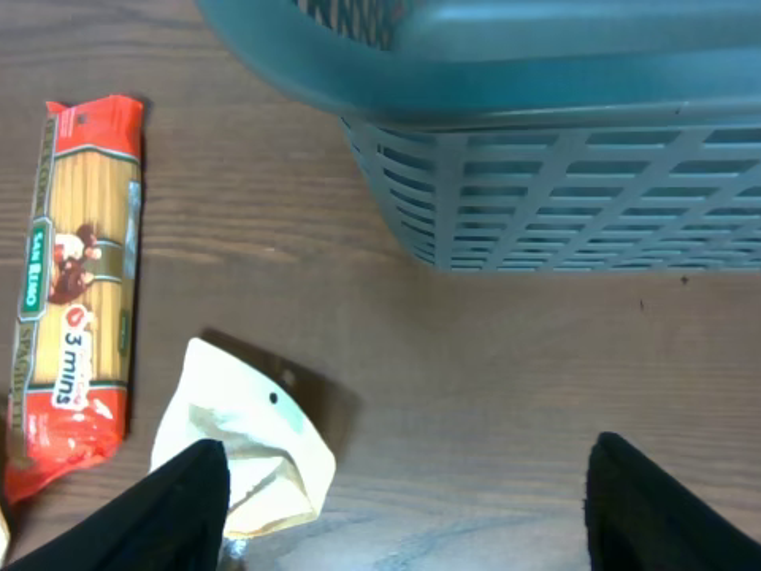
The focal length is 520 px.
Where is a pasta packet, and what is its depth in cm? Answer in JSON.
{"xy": [75, 324], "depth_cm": 36.2}
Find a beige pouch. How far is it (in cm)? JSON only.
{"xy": [229, 406], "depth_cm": 35.5}
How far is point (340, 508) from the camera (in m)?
0.350
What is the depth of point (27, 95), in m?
0.458
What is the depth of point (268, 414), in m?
0.343
